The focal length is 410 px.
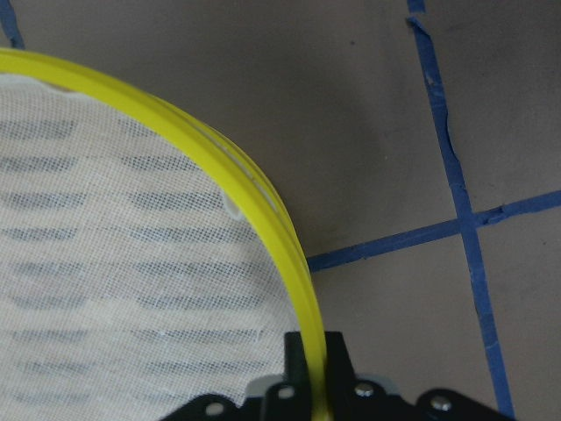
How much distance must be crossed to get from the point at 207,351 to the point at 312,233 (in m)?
0.111

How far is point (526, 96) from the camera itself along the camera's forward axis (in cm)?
25.2

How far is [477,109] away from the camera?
25.3 cm

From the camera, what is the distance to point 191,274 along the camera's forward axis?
0.169 meters

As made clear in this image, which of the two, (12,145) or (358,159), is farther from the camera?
(358,159)

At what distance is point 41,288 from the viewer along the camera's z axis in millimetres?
171

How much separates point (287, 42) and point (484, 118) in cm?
13.1

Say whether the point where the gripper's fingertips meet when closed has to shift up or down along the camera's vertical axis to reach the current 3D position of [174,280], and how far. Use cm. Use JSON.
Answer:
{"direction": "up", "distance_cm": 2.9}

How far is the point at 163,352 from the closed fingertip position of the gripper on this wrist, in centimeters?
6.4

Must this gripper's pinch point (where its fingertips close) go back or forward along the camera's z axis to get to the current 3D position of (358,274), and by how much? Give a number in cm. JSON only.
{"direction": "forward", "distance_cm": 10.3}

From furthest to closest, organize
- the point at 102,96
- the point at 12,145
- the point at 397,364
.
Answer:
the point at 397,364
the point at 12,145
the point at 102,96

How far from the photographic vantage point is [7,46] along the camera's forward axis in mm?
246

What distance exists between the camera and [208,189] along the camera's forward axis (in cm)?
16.1

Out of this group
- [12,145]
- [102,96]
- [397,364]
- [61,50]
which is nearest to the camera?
[102,96]

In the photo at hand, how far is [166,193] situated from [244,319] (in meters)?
0.061

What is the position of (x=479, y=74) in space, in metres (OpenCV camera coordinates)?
(0.121, -0.084, 0.251)

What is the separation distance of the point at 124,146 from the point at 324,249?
0.143 metres

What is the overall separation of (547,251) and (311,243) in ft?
0.500

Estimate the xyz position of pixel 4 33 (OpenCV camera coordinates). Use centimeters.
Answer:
(-16.8, -10.7, 24.5)

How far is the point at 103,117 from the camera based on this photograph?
6.24 inches

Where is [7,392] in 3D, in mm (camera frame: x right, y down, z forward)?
(-119, 79, 175)

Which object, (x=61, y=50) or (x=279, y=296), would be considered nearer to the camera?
(x=279, y=296)

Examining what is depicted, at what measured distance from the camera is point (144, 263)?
0.555 ft

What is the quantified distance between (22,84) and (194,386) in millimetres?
140

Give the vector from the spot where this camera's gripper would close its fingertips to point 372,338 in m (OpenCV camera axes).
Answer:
(0.047, 0.027, 0.107)

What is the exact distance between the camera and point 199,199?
6.39 inches

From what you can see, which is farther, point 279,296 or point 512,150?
point 512,150
